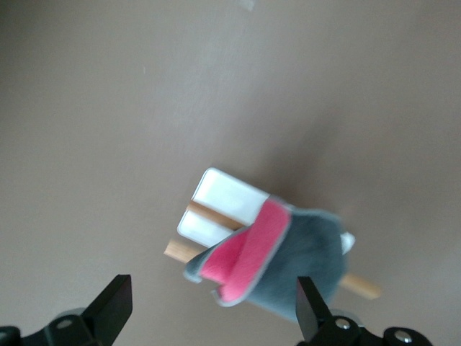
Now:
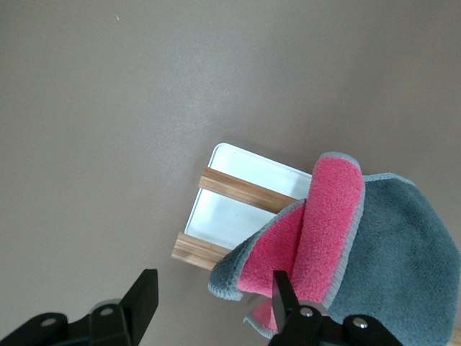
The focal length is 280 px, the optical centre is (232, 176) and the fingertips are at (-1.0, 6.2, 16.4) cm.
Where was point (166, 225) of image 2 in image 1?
[164, 228]
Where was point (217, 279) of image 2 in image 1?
[188, 269]
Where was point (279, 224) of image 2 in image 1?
[230, 241]
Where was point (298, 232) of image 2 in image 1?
[240, 247]
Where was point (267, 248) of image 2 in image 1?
[220, 254]
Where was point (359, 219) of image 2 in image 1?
[279, 244]
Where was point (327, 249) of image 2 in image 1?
[254, 260]
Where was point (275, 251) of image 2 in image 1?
[225, 257]
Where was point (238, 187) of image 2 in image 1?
[211, 213]
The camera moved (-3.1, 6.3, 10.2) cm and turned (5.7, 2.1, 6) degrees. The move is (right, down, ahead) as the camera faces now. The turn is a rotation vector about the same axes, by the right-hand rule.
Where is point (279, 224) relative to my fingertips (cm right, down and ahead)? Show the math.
Same point in image 1: (230, 241)
Lens distortion: small
Corrected for the turn = (230, 241) rotated by (-5.7, -2.1, -6) degrees = (228, 272)
Parallax in x = 228 - 279 = -51 px
Pixels from centre = 228 - 232 = -4 px
Depth = (focal length × move right - pixels from centre × move ahead) / parallax = (280 × (-3.1) - (-4) × 10.2) / (-51) = (-868 - (-40.8)) / (-51) = -827.2 / (-51) = 16.2 cm
Right of the camera = (x - centre x) × depth / focal length = (279 - 232) × 16.2 / 280 = 2.7 cm
Down from the camera = (y - centre y) × depth / focal length = (224 - 176) × 16.2 / 280 = 2.8 cm
Offset = (right, down, depth) - fingertips = (2.7, 2.8, 16.2) - (-1.0, 6.2, 16.4) = (3.7, -3.4, -0.2) cm
Would closing now pinch that exact spot? no
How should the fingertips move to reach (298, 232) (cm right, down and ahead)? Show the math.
Same point in image 1: (240, 247)
Lens distortion: small
Corrected for the turn = (240, 247) rotated by (-5.7, -2.1, -6) degrees = (239, 277)
Parallax in x = 239 - 298 = -59 px
Pixels from centre = 239 - 232 = 7 px
Depth = (focal length × move right - pixels from centre × move ahead) / parallax = (280 × (-3.1) - 7 × 10.2) / (-59) = (-868 - 71.4) / (-59) = -939.4 / (-59) = 15.9 cm
Right of the camera = (x - centre x) × depth / focal length = (298 - 232) × 15.9 / 280 = 3.7 cm
Down from the camera = (y - centre y) × depth / focal length = (232 - 176) × 15.9 / 280 = 3.2 cm
Offset = (right, down, depth) - fingertips = (3.7, 3.2, 15.9) - (-1.0, 6.2, 16.4) = (4.7, -3.0, -0.5) cm
Would closing now pinch that exact spot? no
